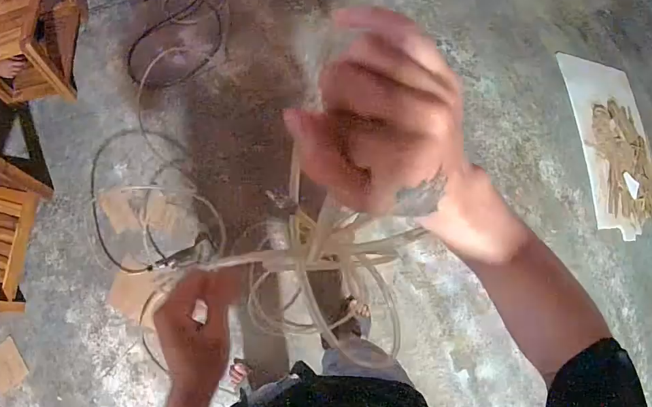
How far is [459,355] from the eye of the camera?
1.433 m

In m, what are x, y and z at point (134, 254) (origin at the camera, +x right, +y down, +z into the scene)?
(-0.678, 0.175, 1.368)

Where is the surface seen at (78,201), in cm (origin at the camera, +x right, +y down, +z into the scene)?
(-91.8, -2.2, 137.3)

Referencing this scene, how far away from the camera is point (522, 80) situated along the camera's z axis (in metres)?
1.840

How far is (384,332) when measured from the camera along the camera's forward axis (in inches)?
56.55

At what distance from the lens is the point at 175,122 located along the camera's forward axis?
4.944ft

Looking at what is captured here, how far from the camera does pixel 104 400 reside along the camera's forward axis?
1.212 metres

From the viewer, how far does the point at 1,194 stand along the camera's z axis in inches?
48.12

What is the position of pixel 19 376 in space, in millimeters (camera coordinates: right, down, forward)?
(-1124, 632, 1148)

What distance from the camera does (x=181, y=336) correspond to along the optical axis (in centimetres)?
34.3

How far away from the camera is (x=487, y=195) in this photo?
0.866 ft

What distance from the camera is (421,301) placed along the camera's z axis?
4.884 feet
